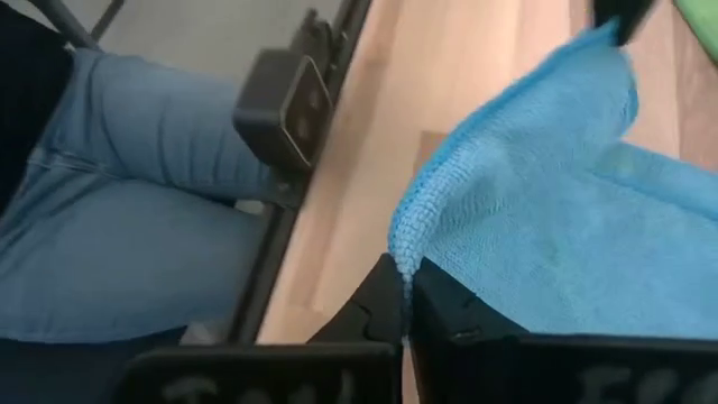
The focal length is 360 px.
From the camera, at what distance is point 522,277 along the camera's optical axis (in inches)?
6.42

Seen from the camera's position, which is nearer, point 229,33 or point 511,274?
point 511,274

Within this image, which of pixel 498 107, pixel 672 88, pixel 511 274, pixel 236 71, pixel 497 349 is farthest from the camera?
pixel 236 71

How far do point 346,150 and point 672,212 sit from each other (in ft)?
0.544

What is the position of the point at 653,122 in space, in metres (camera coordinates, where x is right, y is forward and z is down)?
(0.157, 0.193, -0.043)

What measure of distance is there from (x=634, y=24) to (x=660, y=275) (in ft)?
0.361

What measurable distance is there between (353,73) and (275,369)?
22.2cm

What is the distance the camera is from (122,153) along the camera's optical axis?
1.225ft

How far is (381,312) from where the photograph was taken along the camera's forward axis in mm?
68

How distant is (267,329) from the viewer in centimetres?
17.9

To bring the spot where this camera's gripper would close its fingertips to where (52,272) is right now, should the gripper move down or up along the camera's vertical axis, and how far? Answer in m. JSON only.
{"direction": "down", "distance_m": 0.044}

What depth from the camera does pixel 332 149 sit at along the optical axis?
21.3cm

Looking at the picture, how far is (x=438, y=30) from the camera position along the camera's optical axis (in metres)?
0.238

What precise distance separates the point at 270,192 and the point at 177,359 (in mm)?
174

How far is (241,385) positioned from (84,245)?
0.390 meters

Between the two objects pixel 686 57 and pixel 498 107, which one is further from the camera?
pixel 686 57

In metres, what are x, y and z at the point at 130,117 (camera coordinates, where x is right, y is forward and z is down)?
(-0.234, 0.368, -0.088)

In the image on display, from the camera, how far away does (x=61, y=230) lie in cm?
34.0

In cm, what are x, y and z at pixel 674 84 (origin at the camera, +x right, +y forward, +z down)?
(17.5, 20.0, -6.6)

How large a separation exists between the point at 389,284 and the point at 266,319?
4.72 inches

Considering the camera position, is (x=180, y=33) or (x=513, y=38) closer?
(x=513, y=38)

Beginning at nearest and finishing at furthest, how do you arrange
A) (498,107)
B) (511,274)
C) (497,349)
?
(497,349) → (498,107) → (511,274)

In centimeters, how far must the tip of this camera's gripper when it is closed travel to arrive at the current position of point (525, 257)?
8.6

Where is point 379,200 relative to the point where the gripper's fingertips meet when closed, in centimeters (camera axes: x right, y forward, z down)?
(0.0, 8.8, -2.0)

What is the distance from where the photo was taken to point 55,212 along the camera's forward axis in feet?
1.145

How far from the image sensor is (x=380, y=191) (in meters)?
0.199

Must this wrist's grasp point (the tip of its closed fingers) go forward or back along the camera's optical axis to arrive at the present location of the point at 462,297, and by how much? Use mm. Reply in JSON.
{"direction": "back", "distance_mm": 35}
